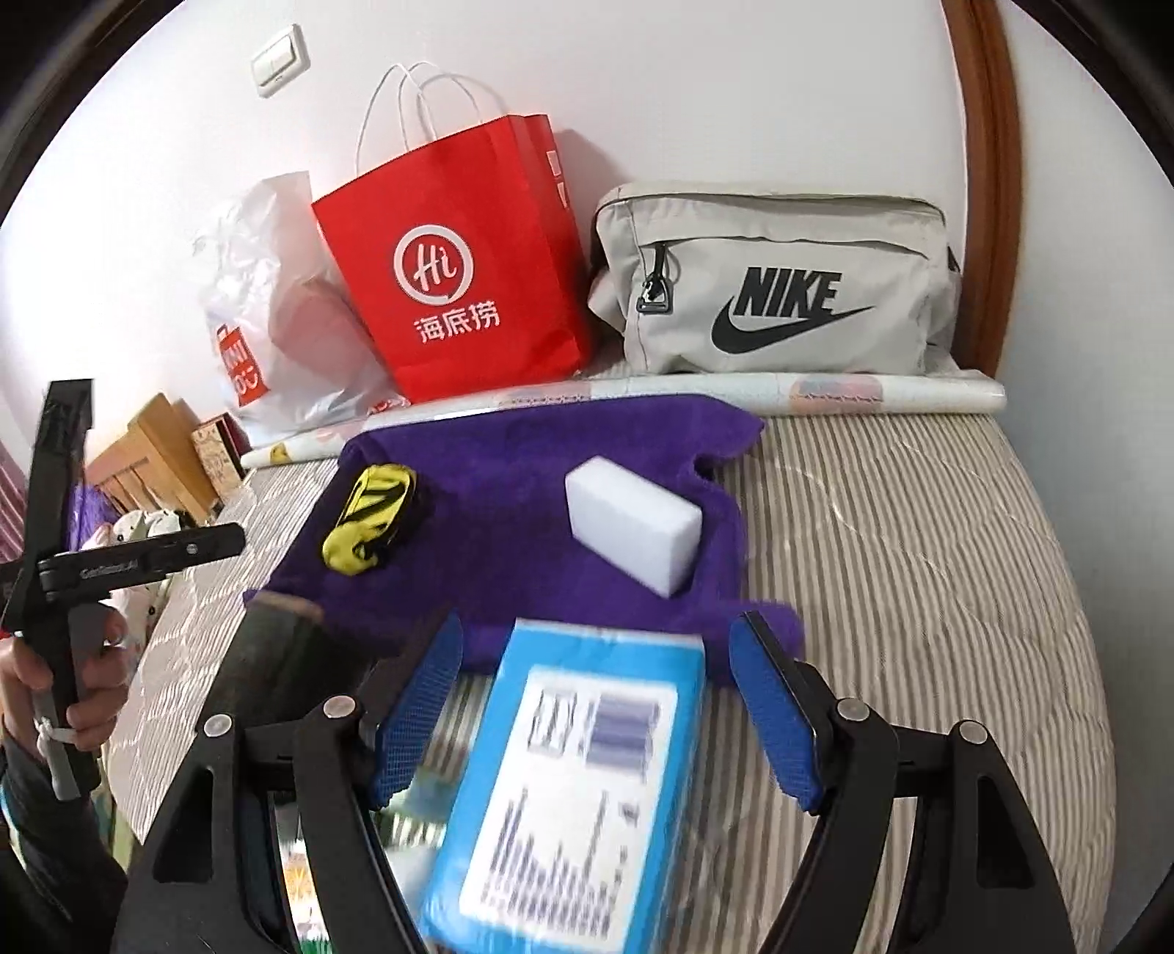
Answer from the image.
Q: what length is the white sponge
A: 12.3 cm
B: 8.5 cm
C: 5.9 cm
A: B
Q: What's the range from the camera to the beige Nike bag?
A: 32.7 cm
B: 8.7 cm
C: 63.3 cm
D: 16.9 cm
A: A
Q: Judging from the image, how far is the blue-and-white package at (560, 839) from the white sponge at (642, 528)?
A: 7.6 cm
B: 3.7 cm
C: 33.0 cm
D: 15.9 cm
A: D
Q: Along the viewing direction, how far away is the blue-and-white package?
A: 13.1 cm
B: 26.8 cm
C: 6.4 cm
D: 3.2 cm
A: A
